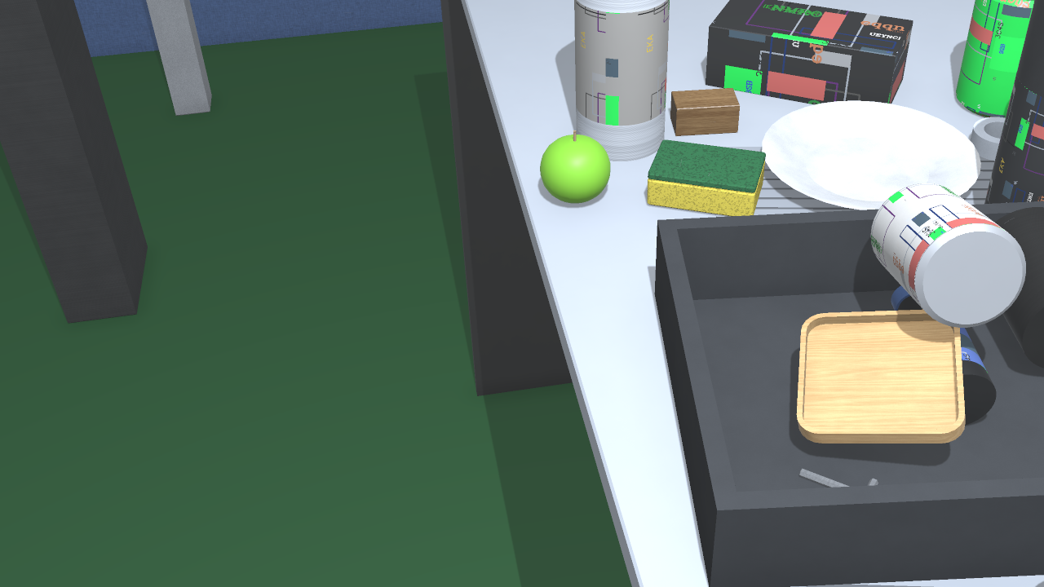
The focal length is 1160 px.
Input: Estimate the camera's range to the can @ x=948, y=255.
Options: 0.763 m | 0.350 m
Output: 0.763 m
Input: Tell me the distance from the viewpoint to the tray @ x=880, y=378.
Options: 0.802 m | 1.158 m
Output: 0.802 m
Input: Which sits in front relative to the camera, the block @ x=705, y=112 or pixel x=12, y=407?
Options: pixel x=12, y=407 | the block @ x=705, y=112
Output: the block @ x=705, y=112
Input: Assess if the sponge @ x=705, y=178 is at a larger distance from the camera than pixel x=914, y=246.
Options: Yes | No
Output: Yes
Input: Which sits closer to the camera, pixel x=634, y=115 or pixel x=775, y=417, in this frame?
Options: pixel x=775, y=417 | pixel x=634, y=115
Output: pixel x=775, y=417
Input: Along the viewing direction, how far away is pixel x=698, y=126?
Options: 1.153 m | 2.507 m | 5.451 m
Output: 1.153 m
